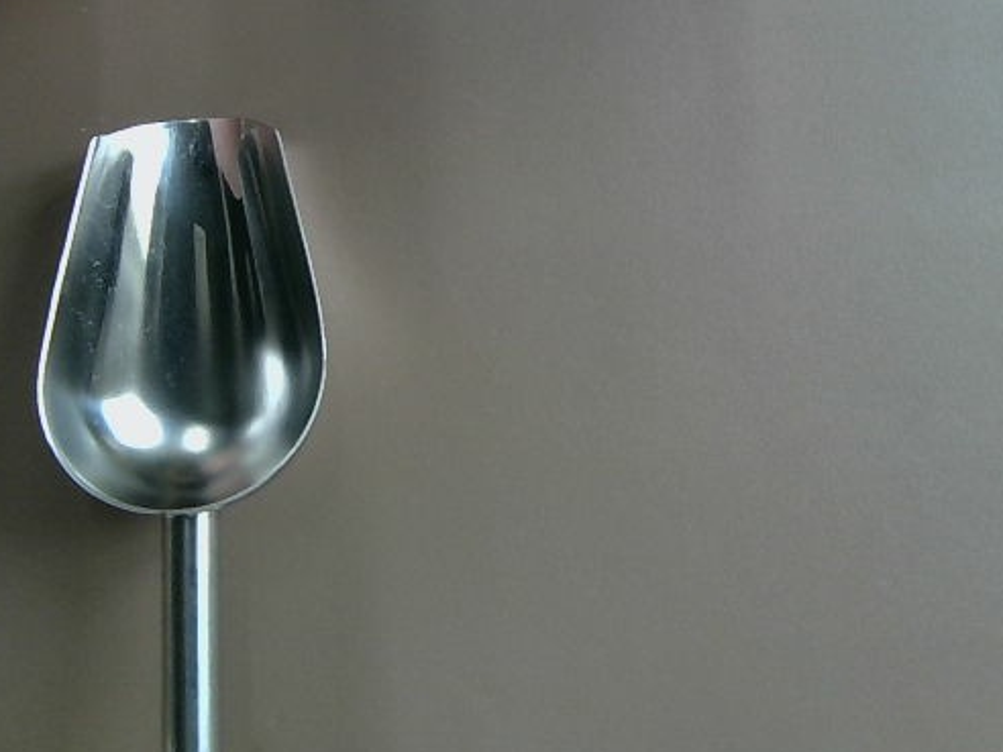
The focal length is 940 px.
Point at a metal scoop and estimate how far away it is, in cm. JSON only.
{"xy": [184, 351], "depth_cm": 34.2}
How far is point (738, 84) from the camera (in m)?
0.37
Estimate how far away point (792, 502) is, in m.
0.36
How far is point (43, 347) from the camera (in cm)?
32.5
